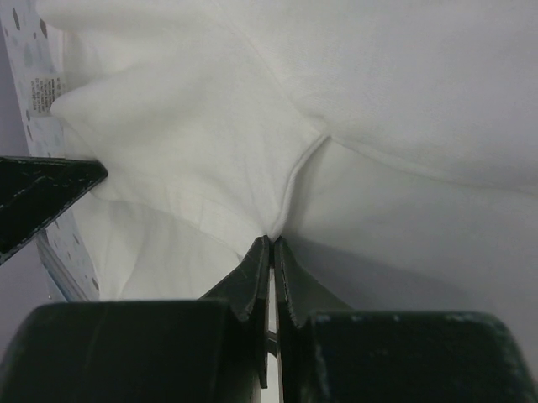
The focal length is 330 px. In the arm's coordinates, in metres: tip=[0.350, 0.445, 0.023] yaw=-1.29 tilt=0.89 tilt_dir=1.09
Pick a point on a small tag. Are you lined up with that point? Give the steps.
Small tag: at (47, 87)
Going straight down, the gripper lands at: (279, 243)
Offset right in the picture ≈ -0.176 m
Offset up in the picture ≈ 0.073 m
Picture right, in the arm's axes = (cos(yaw), sin(yaw)) = (cos(-1.29), sin(-1.29)) = (0.277, -0.961)
Picture up, in the arm's axes = (-sin(yaw), cos(yaw)) = (0.961, 0.277)
Move = offset right * picture right + offset up * picture up = -0.176 * (0.277, -0.961) + 0.073 * (0.961, 0.277) = (0.021, 0.189) m
Target = tip + move = (0.350, 0.445) + (0.021, 0.189) = (0.371, 0.634) m
Length of the move = sqrt(0.021^2 + 0.189^2) = 0.190 m
Lined up (within 0.02 m)? 0.190 >= 0.02, so no
